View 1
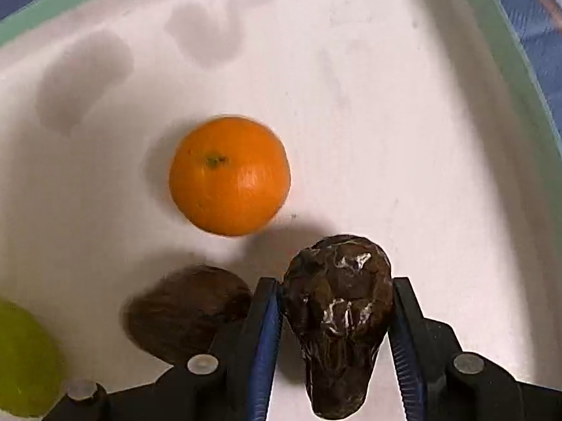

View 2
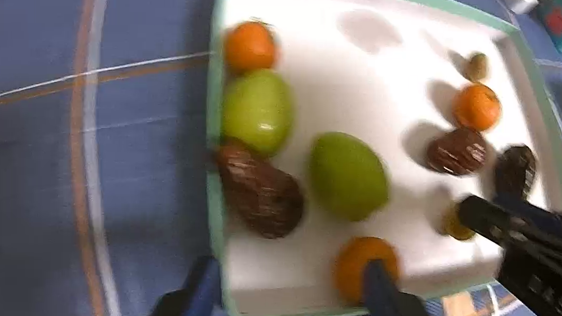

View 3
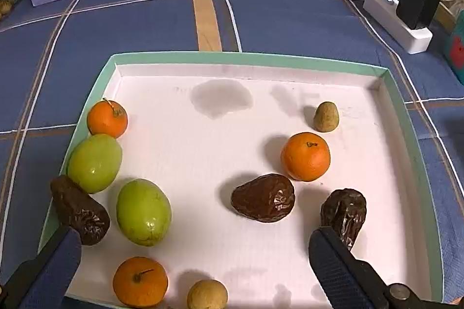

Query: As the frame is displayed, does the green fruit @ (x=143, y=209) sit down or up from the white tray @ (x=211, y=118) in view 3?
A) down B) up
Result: A
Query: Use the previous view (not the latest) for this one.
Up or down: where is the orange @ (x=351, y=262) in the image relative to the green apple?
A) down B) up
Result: A
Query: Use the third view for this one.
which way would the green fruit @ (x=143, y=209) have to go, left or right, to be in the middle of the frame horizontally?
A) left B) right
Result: B
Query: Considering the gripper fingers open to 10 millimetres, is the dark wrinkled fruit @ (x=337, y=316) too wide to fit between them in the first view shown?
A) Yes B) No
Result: A
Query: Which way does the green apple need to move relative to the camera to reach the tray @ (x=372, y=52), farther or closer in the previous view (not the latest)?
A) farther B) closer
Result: A
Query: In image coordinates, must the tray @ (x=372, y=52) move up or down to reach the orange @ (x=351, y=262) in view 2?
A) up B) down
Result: B
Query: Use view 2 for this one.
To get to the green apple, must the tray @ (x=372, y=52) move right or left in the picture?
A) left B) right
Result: A
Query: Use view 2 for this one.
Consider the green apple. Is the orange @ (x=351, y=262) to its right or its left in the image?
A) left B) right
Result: B
